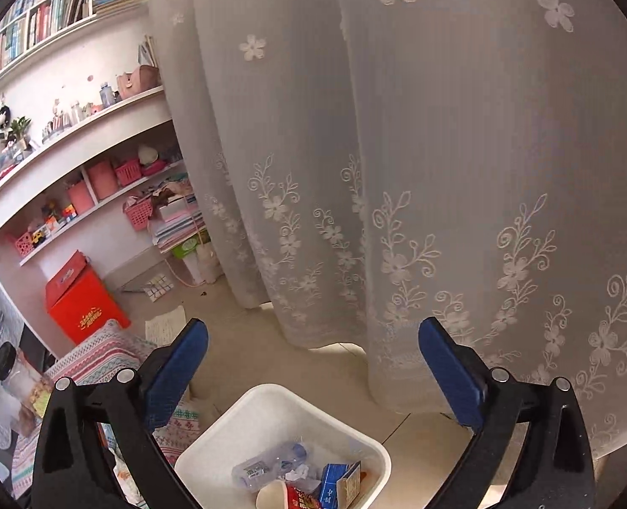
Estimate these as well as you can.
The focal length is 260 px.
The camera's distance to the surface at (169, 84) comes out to 42.7cm.
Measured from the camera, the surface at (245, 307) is 79.0cm away.
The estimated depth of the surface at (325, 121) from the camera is 30.5cm.
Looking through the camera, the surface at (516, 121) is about 12.2cm away.
